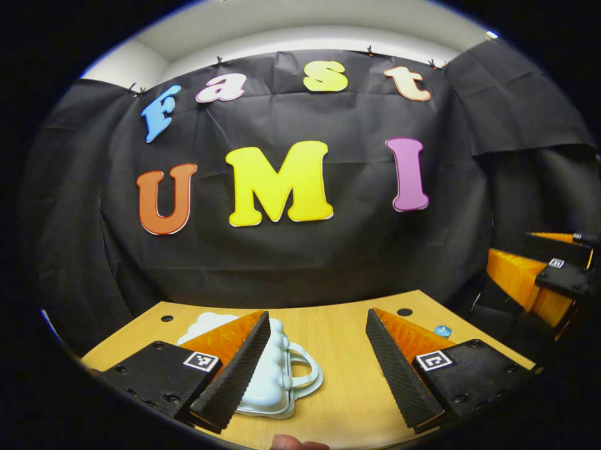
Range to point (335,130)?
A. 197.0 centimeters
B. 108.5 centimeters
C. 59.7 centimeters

C

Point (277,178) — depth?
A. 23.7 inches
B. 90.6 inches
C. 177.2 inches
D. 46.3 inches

A

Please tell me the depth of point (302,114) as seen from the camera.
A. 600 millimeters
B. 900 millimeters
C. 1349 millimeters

A

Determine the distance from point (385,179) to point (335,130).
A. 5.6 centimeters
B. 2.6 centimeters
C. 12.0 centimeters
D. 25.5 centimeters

D

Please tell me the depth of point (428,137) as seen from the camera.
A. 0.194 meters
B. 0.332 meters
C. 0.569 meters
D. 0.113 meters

C

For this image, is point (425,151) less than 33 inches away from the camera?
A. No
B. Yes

B

